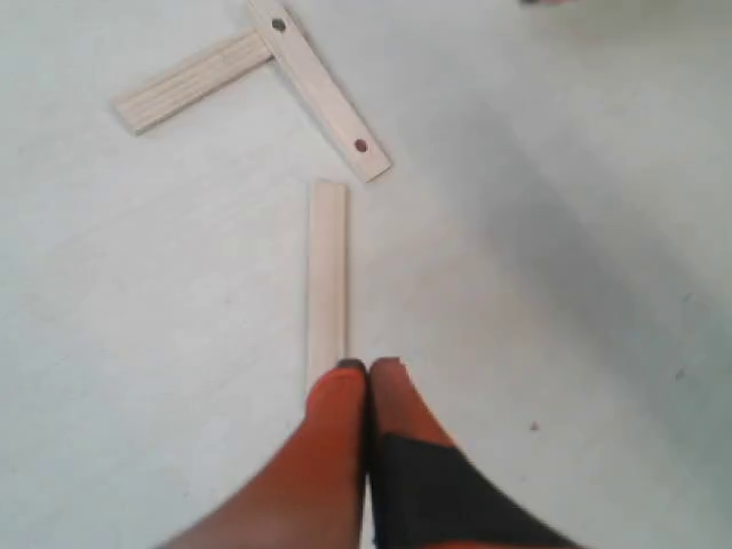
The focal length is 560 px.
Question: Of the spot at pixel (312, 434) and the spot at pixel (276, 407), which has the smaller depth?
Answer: the spot at pixel (312, 434)

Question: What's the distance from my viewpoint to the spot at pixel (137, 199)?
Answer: approximately 0.241 metres

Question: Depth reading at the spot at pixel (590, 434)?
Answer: approximately 0.292 metres

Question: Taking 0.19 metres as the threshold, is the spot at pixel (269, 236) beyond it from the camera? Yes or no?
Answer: yes

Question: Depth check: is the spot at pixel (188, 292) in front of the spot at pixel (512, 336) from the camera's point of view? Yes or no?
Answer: yes

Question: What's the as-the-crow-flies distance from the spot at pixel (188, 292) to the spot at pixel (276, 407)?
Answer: approximately 0.061 metres

